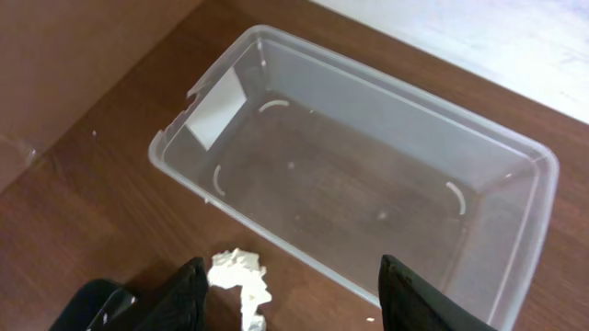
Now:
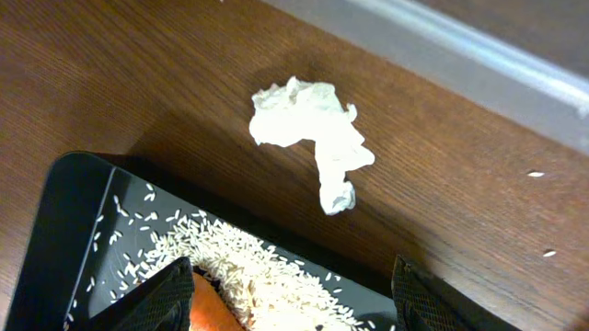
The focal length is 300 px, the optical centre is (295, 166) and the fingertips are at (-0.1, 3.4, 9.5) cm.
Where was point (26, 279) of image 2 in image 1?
out of view
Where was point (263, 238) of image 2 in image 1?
out of view
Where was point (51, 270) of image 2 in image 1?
out of view
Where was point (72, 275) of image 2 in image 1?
out of view
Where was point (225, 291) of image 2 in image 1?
out of view
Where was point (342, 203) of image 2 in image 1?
[256, 329]
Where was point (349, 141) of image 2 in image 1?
[259, 287]
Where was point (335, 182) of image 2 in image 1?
[251, 312]
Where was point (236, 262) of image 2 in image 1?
out of view
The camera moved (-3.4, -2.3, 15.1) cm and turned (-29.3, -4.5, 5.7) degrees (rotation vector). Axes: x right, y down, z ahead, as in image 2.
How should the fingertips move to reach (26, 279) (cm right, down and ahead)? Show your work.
Match in image 1: out of view, so can't triangulate
Depth ≈ 18.5 cm
Right of the camera ≈ -16.8 cm
Down from the camera ≈ 7.1 cm
From the fingertips = (right, down, depth) − fingertips = (-16.8, 7.1, 18.5) − (-0.1, 3.4, 9.5) = (-16.7, 3.7, 9.0) cm
Between the fingers? no
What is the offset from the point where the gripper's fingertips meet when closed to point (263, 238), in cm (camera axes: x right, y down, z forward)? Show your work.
Match in image 1: out of view, so can't triangulate
Depth ≈ 17.6 cm
Right of the camera = (x − centre x) × depth / focal length = (263 − 295) × 17.6 / 300 = -1.9 cm
Down from the camera = (y − centre y) × depth / focal length = (238 − 166) × 17.6 / 300 = 4.2 cm
From the fingertips = (right, down, depth) − fingertips = (-1.9, 4.2, 17.6) − (-0.1, 3.4, 9.5) = (-1.8, 0.8, 8.1) cm
Between the fingers? no
